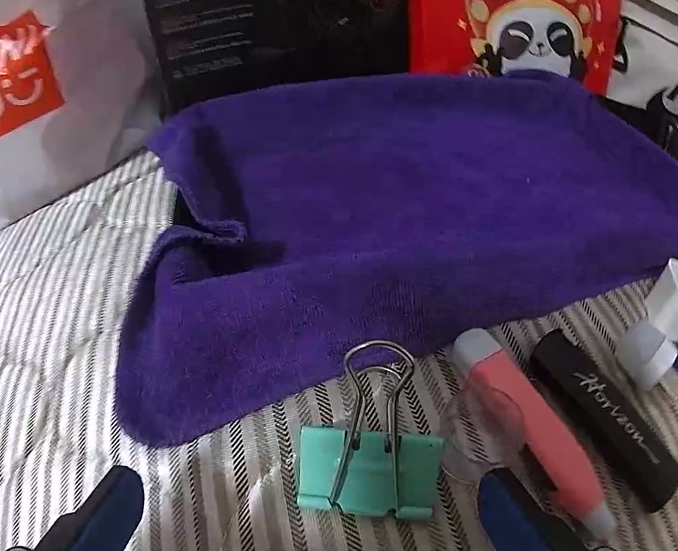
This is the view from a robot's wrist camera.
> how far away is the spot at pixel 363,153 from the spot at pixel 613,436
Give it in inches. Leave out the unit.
8.3
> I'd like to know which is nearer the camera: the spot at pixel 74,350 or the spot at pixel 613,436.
spot at pixel 613,436
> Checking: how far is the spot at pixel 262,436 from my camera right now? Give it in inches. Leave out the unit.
5.1
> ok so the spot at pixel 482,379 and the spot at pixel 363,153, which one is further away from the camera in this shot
spot at pixel 363,153
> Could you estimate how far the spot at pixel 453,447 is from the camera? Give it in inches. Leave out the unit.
4.9
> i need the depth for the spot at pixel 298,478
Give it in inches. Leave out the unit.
4.4
